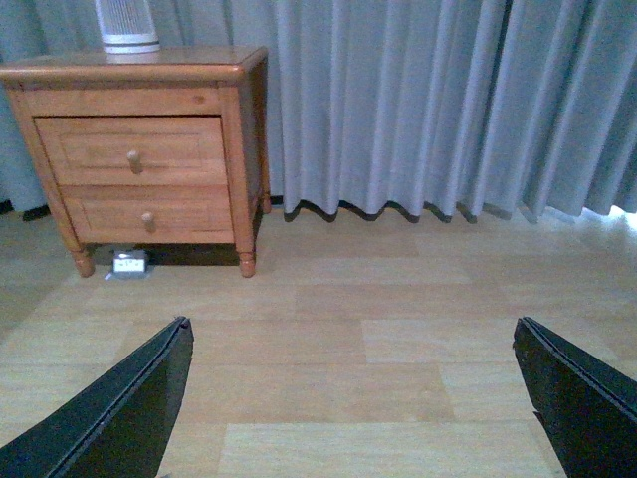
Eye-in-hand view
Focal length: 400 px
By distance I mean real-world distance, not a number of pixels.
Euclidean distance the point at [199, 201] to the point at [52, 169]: 12.2 in
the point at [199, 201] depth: 34.3 in
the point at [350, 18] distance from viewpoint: 36.4 in
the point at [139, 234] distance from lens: 35.9 in
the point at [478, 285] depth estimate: 39.6 in
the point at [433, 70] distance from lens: 37.7 in
